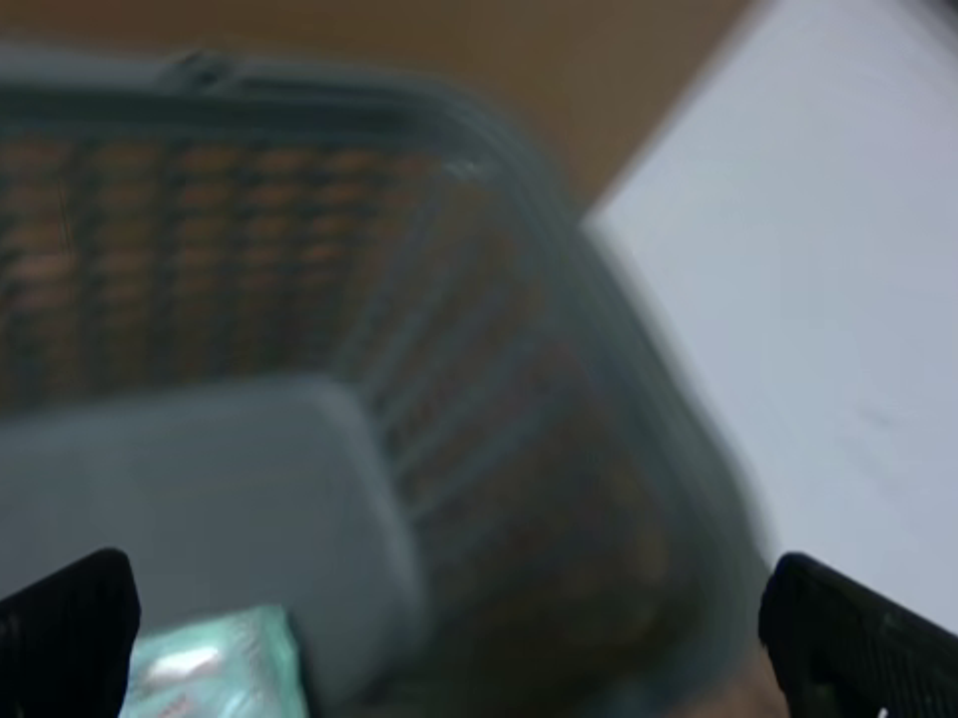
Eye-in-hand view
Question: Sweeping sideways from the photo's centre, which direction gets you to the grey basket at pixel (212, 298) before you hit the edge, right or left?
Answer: Left

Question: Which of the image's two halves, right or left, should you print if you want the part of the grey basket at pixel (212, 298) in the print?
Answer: Left

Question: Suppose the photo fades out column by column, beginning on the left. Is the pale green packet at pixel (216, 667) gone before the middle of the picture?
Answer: Yes

